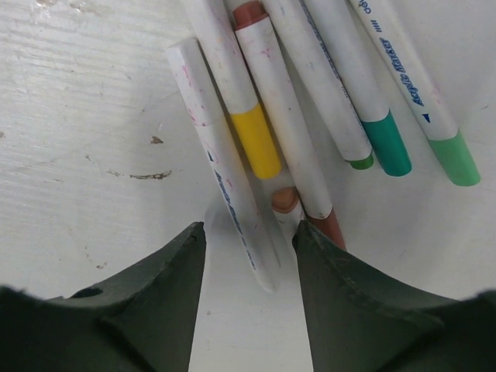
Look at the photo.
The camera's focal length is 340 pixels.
In a horizontally flipped copy of this photo, which side would the plain white marker at column 190, row 70 be on compared with the brown cap at column 285, row 197, left or right?
Right.
Suppose the brown cap at column 285, row 197 stays put and the plain white marker at column 190, row 70 gets nudged toward it. Seen from the camera, does the plain white marker at column 190, row 70 slide left or right?
Right.
